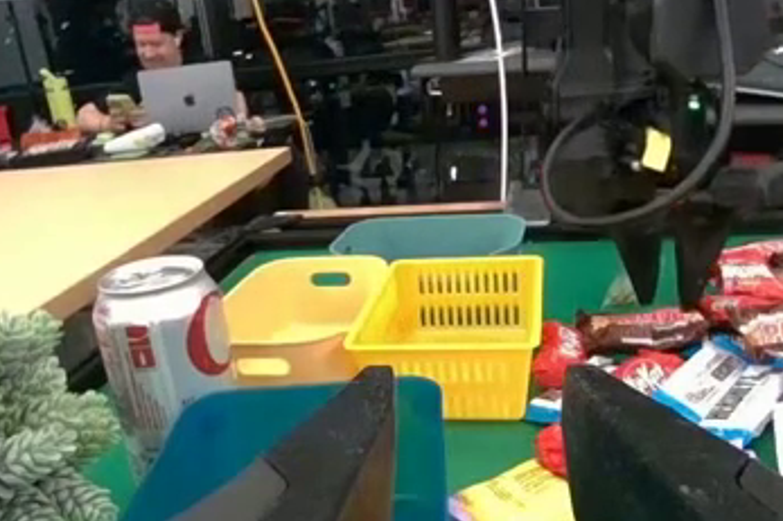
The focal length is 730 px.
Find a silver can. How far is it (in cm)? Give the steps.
Location: (163, 339)
Edges: (109, 377), (229, 343)
Size in the image = √((229 − 109)² + (377 − 343)²) = 125 px
Actual size ≈ 6.2 cm
Depth = focal length × actual size / size in the image = 730 × 6.2 / 125 = 36.2 cm
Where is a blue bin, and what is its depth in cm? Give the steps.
Location: (429, 235)
Edges: (332, 241), (524, 233)
Size in the image = √((524 − 332)² + (241 − 233)²) = 192 px
Actual size ≈ 16.8 cm
Depth = focal length × actual size / size in the image = 730 × 16.8 / 192 = 63.9 cm
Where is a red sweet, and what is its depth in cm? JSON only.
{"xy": [565, 348], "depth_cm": 47.0}
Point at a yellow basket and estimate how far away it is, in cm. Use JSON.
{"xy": [450, 325], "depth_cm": 56.0}
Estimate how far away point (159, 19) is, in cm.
347.8
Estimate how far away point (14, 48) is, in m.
3.40
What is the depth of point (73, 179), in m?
1.30
